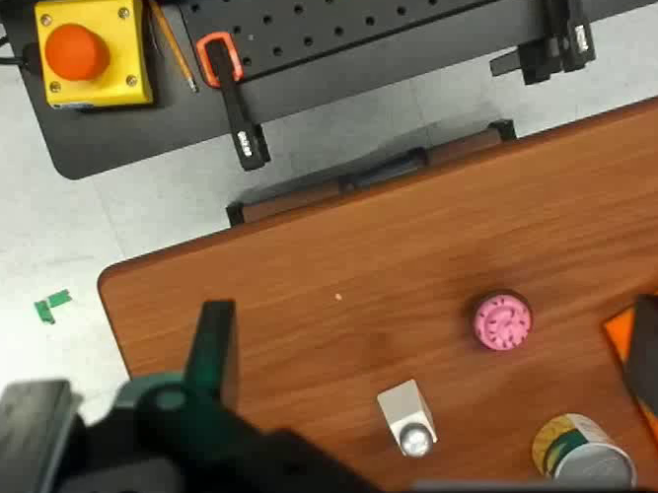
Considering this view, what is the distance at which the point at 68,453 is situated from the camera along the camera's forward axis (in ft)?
0.335

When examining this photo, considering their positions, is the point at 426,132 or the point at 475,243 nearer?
the point at 475,243

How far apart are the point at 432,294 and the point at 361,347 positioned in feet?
0.247

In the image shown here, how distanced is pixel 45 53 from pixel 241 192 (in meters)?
0.841

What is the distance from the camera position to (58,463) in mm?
98

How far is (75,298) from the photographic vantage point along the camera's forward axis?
136.5 cm

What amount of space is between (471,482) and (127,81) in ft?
1.473

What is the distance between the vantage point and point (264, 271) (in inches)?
23.71

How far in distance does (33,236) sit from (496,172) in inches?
39.96

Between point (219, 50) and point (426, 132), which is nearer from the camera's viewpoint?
point (219, 50)

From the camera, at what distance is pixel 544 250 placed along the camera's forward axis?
605 millimetres

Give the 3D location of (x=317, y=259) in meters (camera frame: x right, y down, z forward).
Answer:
(-0.010, 0.011, 0.602)

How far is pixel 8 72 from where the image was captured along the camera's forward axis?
1278mm

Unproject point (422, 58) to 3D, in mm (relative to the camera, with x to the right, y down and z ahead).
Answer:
(76, -154, 596)

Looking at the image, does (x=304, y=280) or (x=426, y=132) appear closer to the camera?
(x=304, y=280)

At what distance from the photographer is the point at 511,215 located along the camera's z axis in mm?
599

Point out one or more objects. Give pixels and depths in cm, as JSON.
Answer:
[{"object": "round pink-topped plastic-looking cupcake", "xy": [503, 321], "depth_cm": 59.6}]

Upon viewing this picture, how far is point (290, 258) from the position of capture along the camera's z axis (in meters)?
0.601
